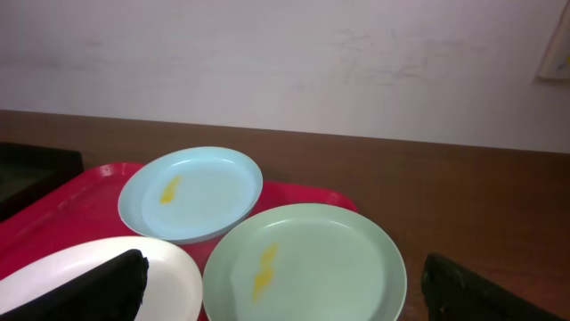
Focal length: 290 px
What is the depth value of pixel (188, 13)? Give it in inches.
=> 22.3
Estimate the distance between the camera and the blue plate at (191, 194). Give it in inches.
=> 15.8
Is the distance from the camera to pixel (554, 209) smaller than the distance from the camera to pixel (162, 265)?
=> nope
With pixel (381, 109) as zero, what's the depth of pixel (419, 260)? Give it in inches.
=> -10.5
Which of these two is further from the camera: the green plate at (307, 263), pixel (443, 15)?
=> pixel (443, 15)
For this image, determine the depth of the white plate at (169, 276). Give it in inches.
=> 11.3
